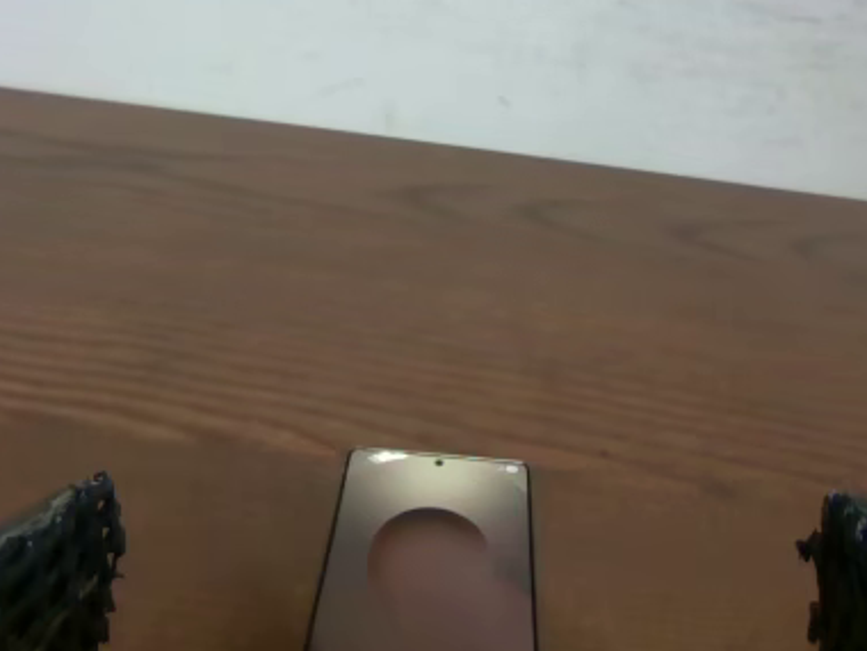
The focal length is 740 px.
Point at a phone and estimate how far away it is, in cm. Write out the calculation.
Position in the image: (423, 615)
Endpoints: (325, 565), (532, 565)
Size in pixels = 532 - 325 = 207 px
Physical size ≈ 7.8 cm
Distance from the camera = focal length × physical size / size in pixels = 740 × 7.8 / 207 = 27.9 cm
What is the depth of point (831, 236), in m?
0.572
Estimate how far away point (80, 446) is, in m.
0.305
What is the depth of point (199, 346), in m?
0.368
